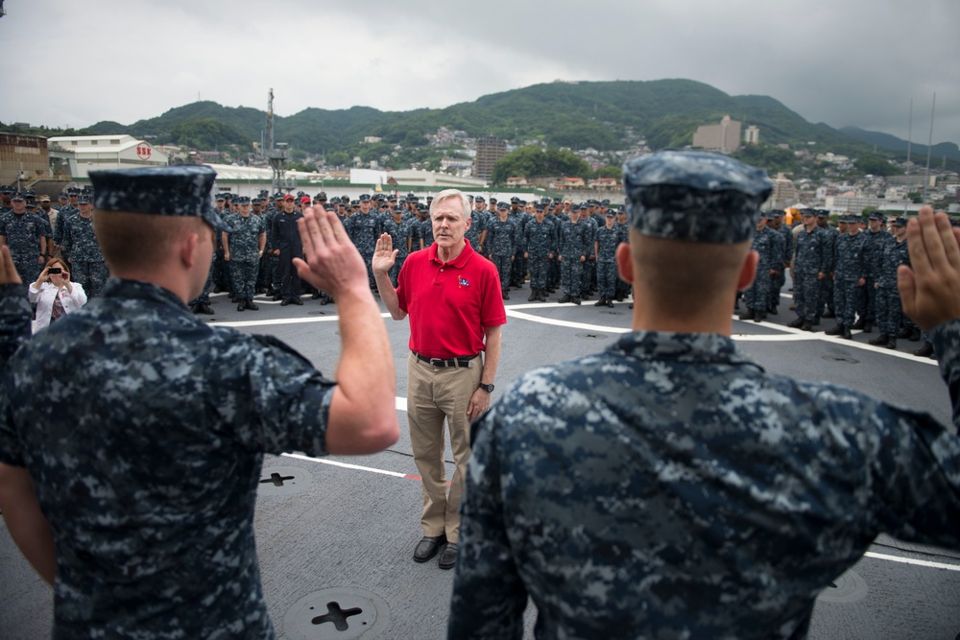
Straight-line distance, the khaki pant at (430, 438) to the man in red polo shirt at (444, 356)? (Unit: m) Reply in plain English. Somewhere around 0.42 m.
Looking at this photo, is pixel (381, 412) farther from the camera than the khaki pant? (Y/N) N
Depth estimate for the man in red polo shirt, please. (Unit: m) Reply in plain English. The camera is 3.66 m from the man in red polo shirt.
Tell me the distance between the camera and pixel (191, 214). (Unit: m) Reply in plain English. I'd say 1.91 m.
Checking: how far is pixel (191, 214) from pixel (957, 306)? (Unit: m) Reply in plain English. About 1.77 m.
I'd like the distance from the camera to pixel (957, 306). (Unit: m) Reply in plain English. Estimated at 1.77 m.
1 m: is pixel (701, 192) farther than that from the camera? (Y/N) Y
How far is pixel (701, 192) from pixel (381, 412)? (Unit: m) Reply in plain English. About 0.83 m apart.
